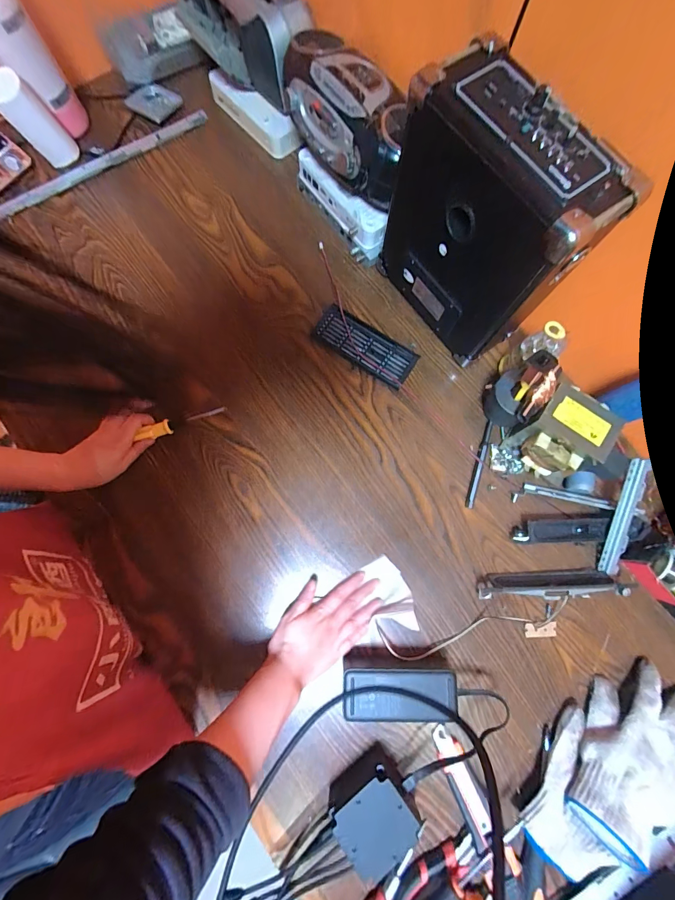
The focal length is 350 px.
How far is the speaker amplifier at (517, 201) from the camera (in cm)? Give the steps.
Edge pixels: (566, 106), (391, 284)
Physical span ~ 28.5 cm
Span in pixels = sqrt((566 - 391)**2 + (284 - 106)**2) = 250 px
Distance = focal length * physical span / span in pixels = 350 * 28.5 / 250 = 39.9 cm
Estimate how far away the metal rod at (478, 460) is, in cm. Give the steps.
Edge pixels: (490, 422), (467, 508)
Physical span ~ 12.4 cm
Span in pixels = sqrt((490 - 467)**2 + (508 - 422)**2) = 89 px
Distance = focal length * physical span / span in pixels = 350 * 12.4 / 89 = 48.8 cm
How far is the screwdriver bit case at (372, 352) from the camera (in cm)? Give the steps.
Edge pixels: (319, 319), (409, 374)
Physical span ~ 15.7 cm
Span in pixels = sqrt((409 - 319)**2 + (374 - 319)**2) = 105 px
Distance = focal length * physical span / span in pixels = 350 * 15.7 / 105 = 52.3 cm
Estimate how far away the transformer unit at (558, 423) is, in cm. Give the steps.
Edge pixels: (491, 458), (626, 458)
Physical span ~ 17.6 cm
Span in pixels = 626 - 491 = 135 px
Distance = focal length * physical span / span in pixels = 350 * 17.6 / 135 = 45.6 cm
